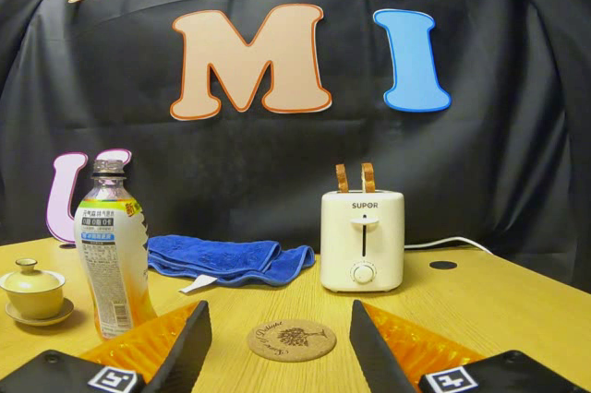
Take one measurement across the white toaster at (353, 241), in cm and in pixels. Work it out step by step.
Actual size ≈ 14.0 cm
Edges: (320, 241), (404, 241)
Size in the image = 404 − 320 = 84 px
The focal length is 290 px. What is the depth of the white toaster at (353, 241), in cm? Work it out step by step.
Depth = focal length × actual size ÷ size in the image = 290 × 14.0 ÷ 84 = 48.3 cm
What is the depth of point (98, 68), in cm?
81.7
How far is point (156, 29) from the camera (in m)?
0.76
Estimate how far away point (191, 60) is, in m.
0.73
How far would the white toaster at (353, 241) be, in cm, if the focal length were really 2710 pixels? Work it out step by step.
Depth = focal length × actual size ÷ size in the image = 2710 × 14.0 ÷ 84 = 451.7 cm
